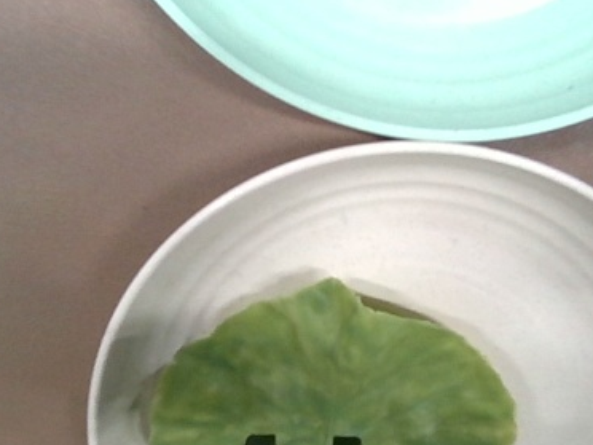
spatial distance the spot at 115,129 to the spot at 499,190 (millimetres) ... 117
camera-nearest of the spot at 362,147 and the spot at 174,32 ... spot at 362,147
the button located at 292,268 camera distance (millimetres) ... Not visible
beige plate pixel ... 590,348
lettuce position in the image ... 353,388
